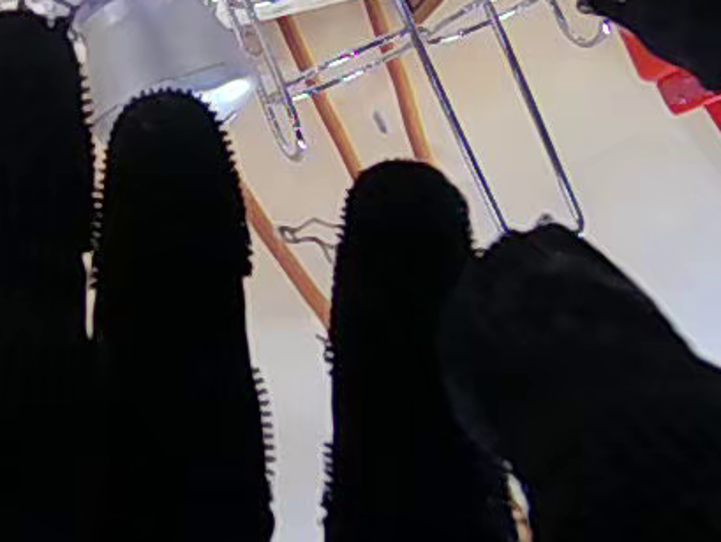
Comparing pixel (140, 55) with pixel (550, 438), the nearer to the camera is pixel (550, 438).
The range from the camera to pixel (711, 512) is 2.8 in.
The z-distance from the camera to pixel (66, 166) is 3.7 in.
